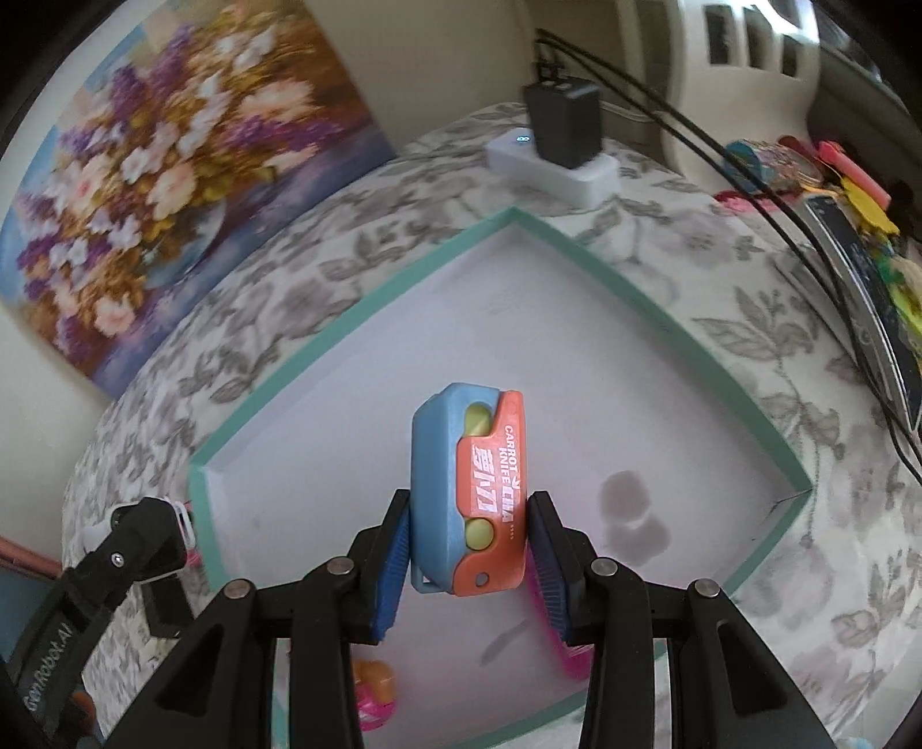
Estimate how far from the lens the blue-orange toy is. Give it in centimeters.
10.6 centimeters
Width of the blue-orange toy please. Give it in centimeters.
3.7 centimeters
